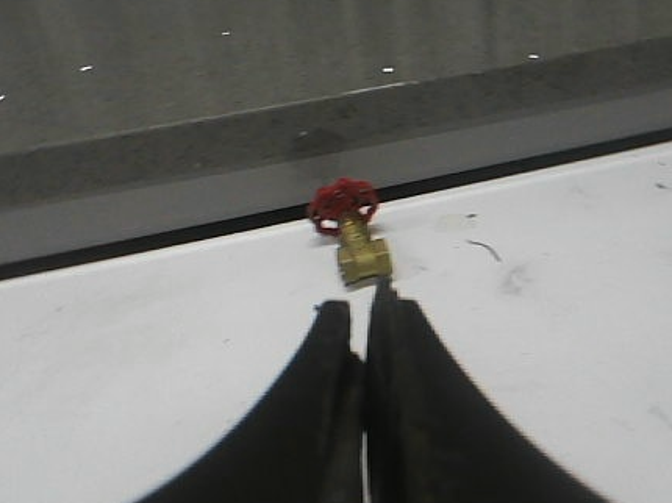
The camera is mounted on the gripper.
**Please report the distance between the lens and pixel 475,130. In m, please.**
around 0.583m

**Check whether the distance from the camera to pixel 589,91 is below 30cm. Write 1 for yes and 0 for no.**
0

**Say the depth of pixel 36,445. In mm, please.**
around 423mm

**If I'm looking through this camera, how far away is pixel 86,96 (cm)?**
around 59.5cm

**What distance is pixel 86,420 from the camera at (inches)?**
around 17.1in

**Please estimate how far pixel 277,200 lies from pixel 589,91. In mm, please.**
around 257mm

